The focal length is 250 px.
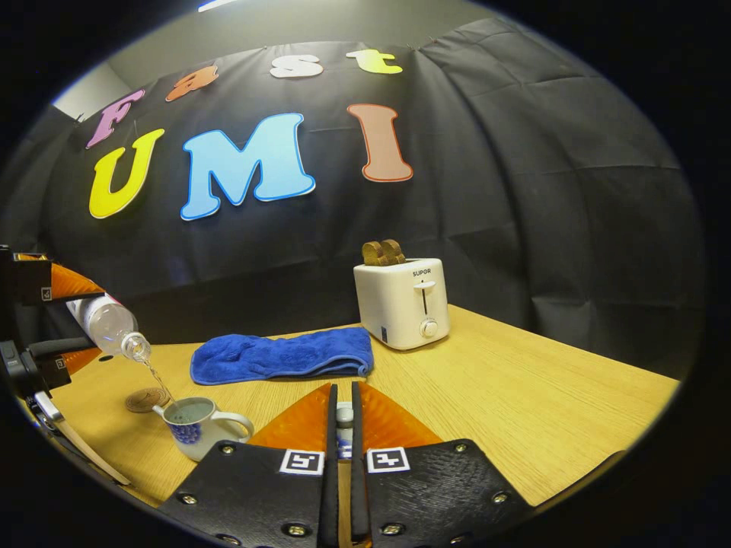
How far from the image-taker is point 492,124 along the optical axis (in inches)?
20.52

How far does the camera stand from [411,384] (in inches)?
11.69

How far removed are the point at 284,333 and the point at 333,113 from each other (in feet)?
2.51

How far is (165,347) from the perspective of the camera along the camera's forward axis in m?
0.51

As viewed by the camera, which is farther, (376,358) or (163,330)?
(163,330)

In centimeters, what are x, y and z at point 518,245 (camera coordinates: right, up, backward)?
(41.4, 8.9, -56.0)

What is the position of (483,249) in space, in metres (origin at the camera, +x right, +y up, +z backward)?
(0.341, 0.081, -0.636)

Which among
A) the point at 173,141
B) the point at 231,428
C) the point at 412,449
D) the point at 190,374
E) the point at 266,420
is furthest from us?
the point at 173,141

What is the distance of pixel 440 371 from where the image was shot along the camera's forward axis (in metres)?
0.32

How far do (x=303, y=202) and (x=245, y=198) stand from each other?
0.513 feet

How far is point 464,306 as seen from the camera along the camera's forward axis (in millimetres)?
694

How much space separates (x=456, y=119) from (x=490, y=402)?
0.85 m

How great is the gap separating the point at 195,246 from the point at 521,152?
0.93 m

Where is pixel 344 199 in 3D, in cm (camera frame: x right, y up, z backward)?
(-5.3, 22.7, -62.0)

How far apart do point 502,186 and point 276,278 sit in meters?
0.68

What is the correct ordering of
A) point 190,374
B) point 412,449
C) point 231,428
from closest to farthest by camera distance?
point 412,449 → point 231,428 → point 190,374

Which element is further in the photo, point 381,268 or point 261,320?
point 261,320

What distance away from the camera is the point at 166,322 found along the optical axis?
521mm

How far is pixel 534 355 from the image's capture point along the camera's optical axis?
0.29 metres

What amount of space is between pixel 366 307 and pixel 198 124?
82.6 centimetres

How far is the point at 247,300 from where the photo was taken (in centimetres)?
57.8

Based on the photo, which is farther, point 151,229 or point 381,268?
point 151,229

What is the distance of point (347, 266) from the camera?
2.091ft
